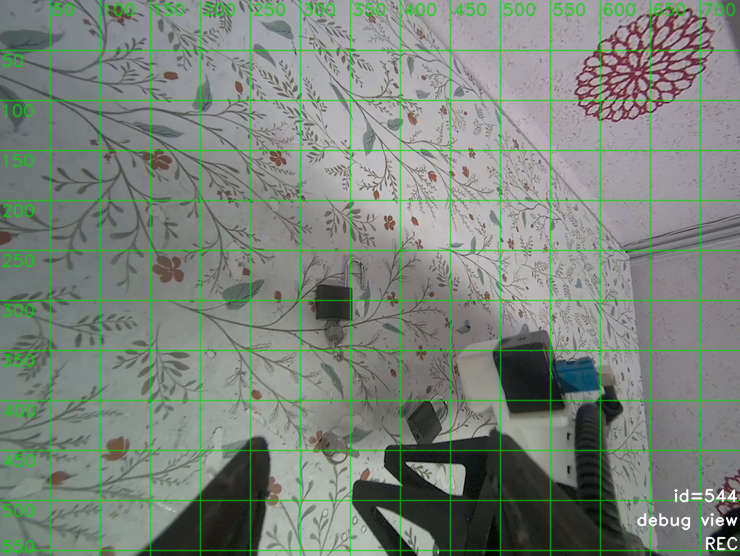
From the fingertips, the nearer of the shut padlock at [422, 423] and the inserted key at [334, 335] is the inserted key.
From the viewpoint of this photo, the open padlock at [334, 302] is 27 cm away.
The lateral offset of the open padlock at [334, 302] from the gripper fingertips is 4 cm left.
